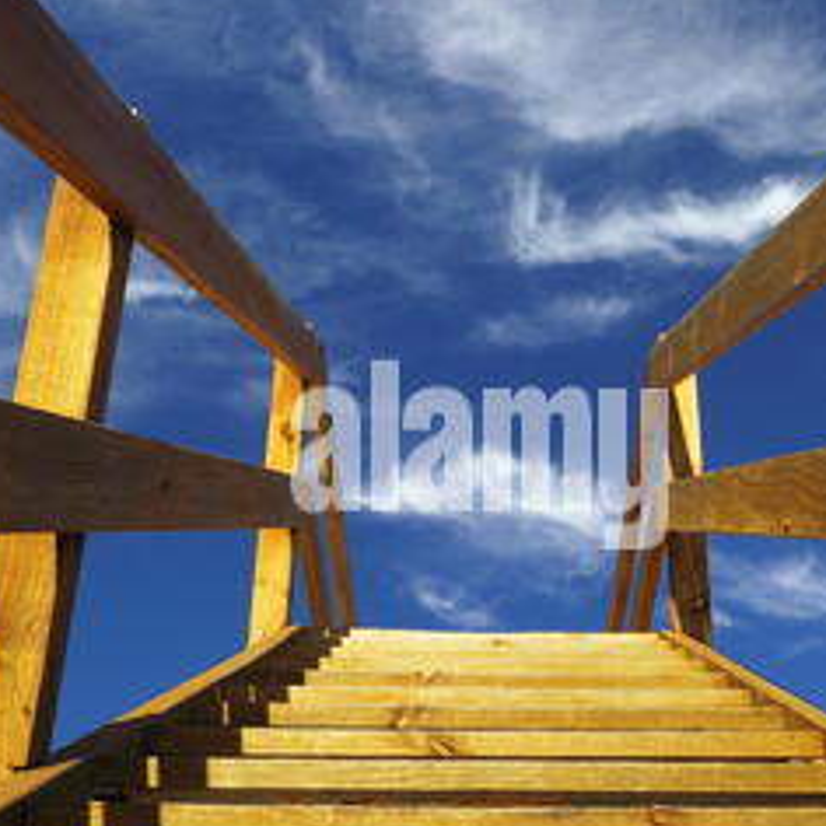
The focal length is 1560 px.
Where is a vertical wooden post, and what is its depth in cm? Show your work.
Pixel: (278, 540)
Edge pixels: (278, 631), (285, 365)
Apparent size = √((285 - 278)² + (631 - 365)²) = 266 px
Actual size ≈ 79.0 cm
Depth = focal length × actual size / apparent size = 1560 × 79.0 / 266 = 463.3 cm
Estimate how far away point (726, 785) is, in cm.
273.1
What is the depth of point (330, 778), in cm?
266.7
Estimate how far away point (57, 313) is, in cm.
249.9
